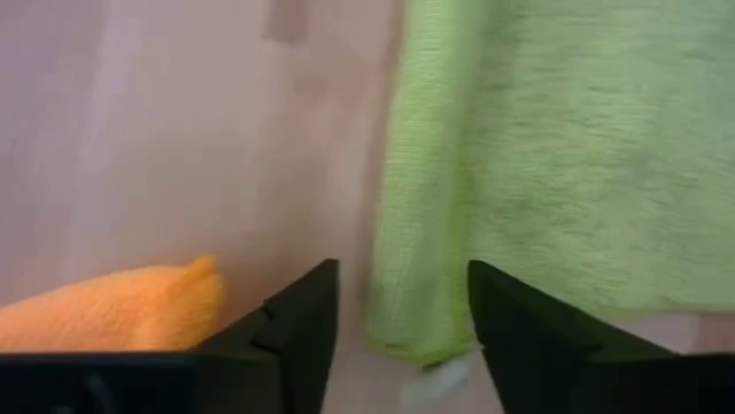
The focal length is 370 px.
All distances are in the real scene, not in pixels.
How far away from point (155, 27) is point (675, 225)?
18.9 centimetres

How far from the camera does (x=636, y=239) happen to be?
134 millimetres

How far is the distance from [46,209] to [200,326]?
6.0 cm

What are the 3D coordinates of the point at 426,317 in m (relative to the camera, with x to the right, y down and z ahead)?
(0.017, 0.033, 0.116)

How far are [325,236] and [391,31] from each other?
7.0cm

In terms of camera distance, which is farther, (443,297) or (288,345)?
(443,297)

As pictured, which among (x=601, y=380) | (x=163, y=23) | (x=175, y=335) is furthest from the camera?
(x=163, y=23)

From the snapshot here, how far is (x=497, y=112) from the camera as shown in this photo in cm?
12.4

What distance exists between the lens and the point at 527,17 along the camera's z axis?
0.417 ft

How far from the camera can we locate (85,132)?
0.107 meters

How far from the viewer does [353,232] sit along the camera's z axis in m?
0.121

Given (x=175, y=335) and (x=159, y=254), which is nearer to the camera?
(x=175, y=335)

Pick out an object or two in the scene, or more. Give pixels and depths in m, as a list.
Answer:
- orange towel (115, 305): 0.088 m

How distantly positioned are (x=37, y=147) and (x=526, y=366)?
13.9cm

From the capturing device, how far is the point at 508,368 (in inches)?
3.20

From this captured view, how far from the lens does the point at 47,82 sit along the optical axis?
4.14 inches

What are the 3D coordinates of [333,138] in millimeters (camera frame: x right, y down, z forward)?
(-12, -23, 119)

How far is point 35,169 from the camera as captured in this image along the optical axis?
0.105 meters
